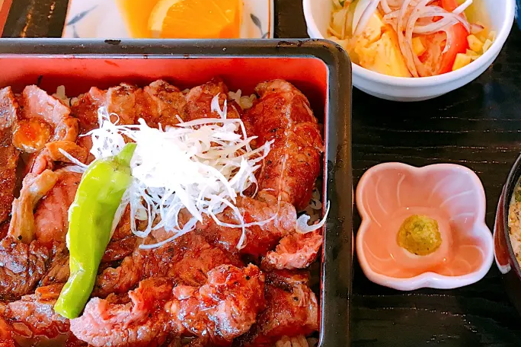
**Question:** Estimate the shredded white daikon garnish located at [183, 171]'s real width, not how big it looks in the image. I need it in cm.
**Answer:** 7.8 cm

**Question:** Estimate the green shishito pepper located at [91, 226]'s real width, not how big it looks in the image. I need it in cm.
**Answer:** 1.9 cm

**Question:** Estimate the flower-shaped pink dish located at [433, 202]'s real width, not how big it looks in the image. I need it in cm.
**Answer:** 7.6 cm

